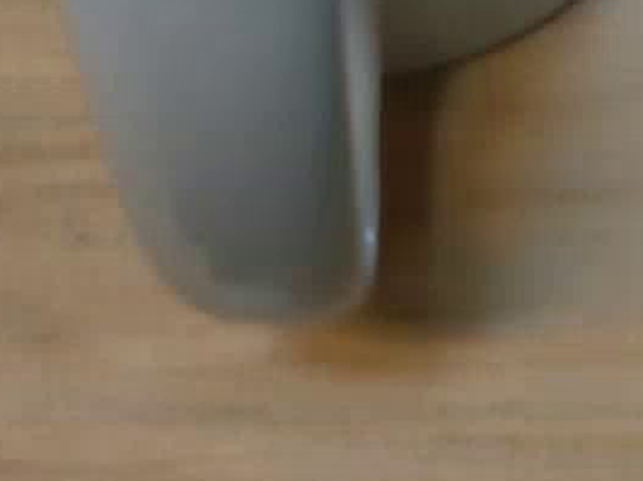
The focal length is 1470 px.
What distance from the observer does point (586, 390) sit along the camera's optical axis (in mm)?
140

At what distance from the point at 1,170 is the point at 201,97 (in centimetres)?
7.5

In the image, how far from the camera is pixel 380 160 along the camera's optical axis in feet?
0.51

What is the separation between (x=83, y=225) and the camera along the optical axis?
154 millimetres

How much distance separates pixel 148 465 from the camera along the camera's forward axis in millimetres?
141

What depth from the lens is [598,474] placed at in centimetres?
13.6

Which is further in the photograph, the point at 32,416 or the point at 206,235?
the point at 32,416

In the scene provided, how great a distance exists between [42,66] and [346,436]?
5.4cm

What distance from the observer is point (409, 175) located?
6.06 inches

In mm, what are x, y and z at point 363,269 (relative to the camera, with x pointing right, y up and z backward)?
(3, -2, -107)

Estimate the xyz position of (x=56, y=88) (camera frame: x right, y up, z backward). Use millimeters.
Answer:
(-28, 16, -163)

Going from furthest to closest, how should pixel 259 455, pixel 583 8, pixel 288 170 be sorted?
pixel 583 8 > pixel 259 455 > pixel 288 170

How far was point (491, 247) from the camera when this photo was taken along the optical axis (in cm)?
14.9

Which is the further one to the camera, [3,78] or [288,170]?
[3,78]

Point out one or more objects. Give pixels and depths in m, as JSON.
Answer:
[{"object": "mug", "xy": [250, 6], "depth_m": 0.085}]

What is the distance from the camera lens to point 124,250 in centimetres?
15.3

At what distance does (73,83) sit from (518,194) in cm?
4.9

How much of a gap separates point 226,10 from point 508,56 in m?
0.08
